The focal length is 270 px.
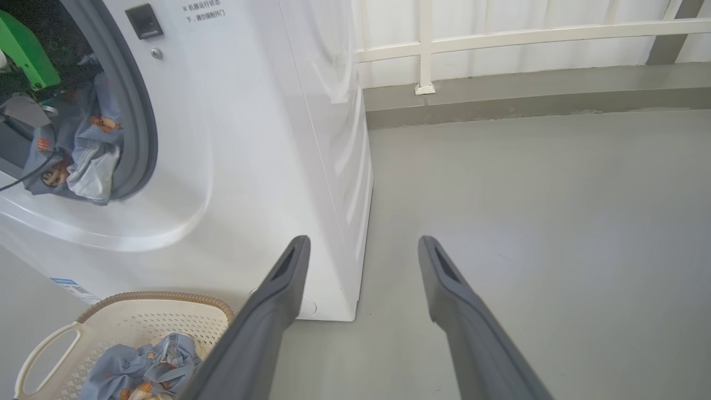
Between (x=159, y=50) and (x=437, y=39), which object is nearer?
(x=159, y=50)

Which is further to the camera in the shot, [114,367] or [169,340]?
[169,340]

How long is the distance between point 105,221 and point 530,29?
1.138m

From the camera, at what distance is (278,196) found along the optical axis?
0.858ft

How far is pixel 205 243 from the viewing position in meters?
0.325

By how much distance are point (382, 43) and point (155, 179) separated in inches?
31.91

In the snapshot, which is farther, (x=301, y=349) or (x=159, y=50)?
(x=301, y=349)

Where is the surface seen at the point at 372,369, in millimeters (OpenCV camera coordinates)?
(26, 243, 392)

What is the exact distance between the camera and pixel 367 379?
0.382m

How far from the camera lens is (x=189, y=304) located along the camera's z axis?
1.262ft

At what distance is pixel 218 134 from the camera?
22.3cm

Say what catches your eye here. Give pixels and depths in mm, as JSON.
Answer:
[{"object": "blue label", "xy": [75, 288], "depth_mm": 473}, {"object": "white railing", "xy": [500, 37], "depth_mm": 804}, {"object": "grey gasket", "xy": [146, 129], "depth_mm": 247}]

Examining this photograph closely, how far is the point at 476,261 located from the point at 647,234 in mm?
322

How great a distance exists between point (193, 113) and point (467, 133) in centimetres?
78.6

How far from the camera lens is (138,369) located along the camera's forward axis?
371mm

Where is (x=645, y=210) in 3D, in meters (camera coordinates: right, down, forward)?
(0.582, 0.018, 0.521)

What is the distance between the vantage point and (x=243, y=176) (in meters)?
0.250

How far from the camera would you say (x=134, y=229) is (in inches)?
13.93
